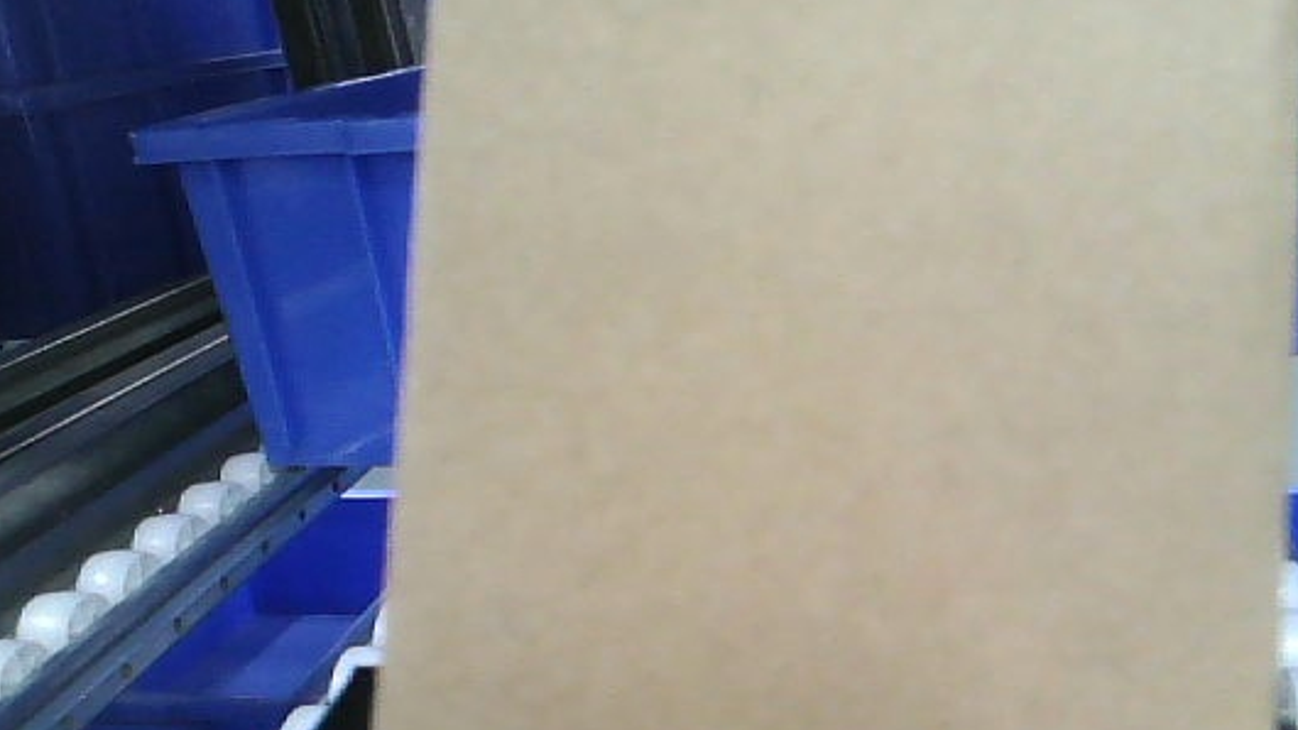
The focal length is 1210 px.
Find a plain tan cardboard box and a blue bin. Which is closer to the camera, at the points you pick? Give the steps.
Plain tan cardboard box: pixel (826, 689), depth ~ 7.9 cm
Blue bin: pixel (300, 180), depth ~ 56.7 cm
Compare the depths: 7.9 < 56.7
Closer: plain tan cardboard box
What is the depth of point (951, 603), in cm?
7.8
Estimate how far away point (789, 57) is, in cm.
7.8
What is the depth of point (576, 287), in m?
0.08
